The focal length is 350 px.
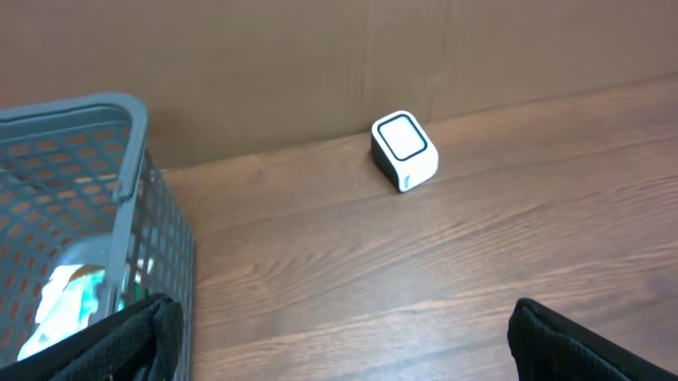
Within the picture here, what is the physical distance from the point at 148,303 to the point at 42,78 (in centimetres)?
64.6

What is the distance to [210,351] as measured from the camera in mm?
505

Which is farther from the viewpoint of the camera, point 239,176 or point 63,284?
point 239,176

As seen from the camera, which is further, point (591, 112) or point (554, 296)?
point (591, 112)

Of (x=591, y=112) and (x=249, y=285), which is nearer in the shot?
(x=249, y=285)

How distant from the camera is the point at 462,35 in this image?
1.972 feet

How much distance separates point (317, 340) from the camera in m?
0.507

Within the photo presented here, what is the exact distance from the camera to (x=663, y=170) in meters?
0.646

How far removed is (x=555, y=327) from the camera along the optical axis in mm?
76

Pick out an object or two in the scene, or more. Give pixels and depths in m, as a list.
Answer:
- white-green packet (65, 302): 0.473 m
- basket (129, 114): 0.390 m

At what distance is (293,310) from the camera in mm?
533

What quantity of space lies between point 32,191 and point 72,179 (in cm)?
6.1

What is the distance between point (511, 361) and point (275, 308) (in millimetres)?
350

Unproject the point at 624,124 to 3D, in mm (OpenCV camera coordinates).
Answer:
(599, -142, 716)

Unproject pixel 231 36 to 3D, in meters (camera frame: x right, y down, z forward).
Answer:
(-0.169, -0.241, 0.532)

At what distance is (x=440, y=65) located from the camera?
2.113ft

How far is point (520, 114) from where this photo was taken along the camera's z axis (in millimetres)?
745

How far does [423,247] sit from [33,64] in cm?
66.9
